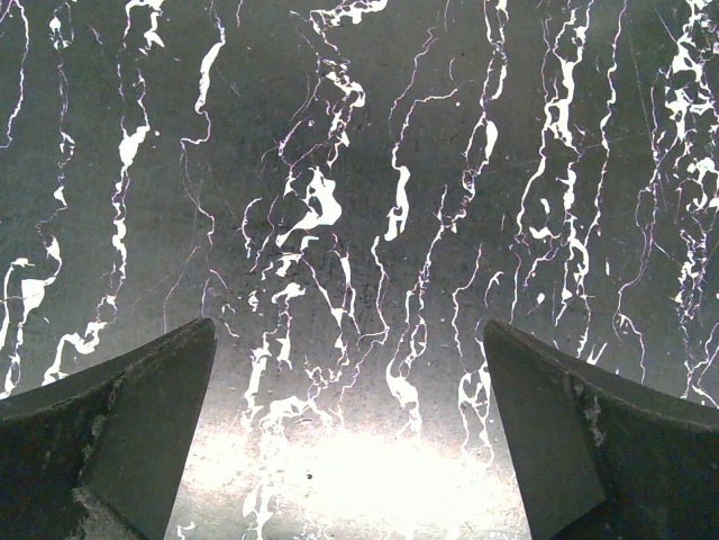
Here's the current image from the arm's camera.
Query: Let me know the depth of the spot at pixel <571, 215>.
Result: 32.5 cm
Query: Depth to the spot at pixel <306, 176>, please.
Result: 29.5 cm
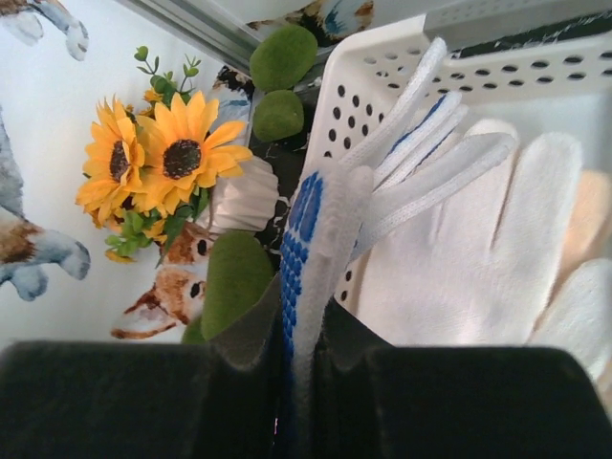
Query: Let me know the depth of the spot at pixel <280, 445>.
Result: 7.4 cm
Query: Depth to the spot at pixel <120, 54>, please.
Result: 34.3 cm
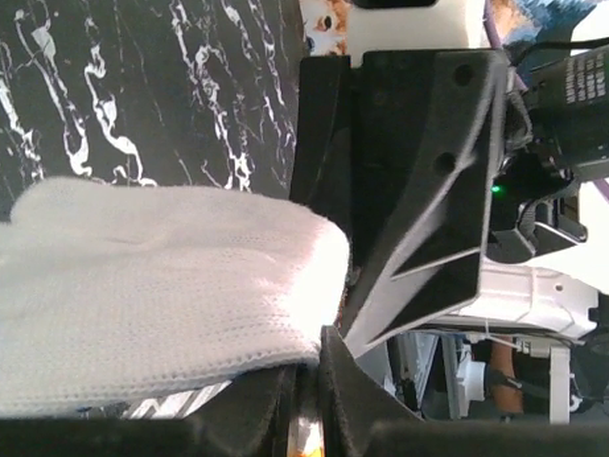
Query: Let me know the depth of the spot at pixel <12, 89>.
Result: 31.7 cm
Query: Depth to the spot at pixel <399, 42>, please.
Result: 21.5 cm
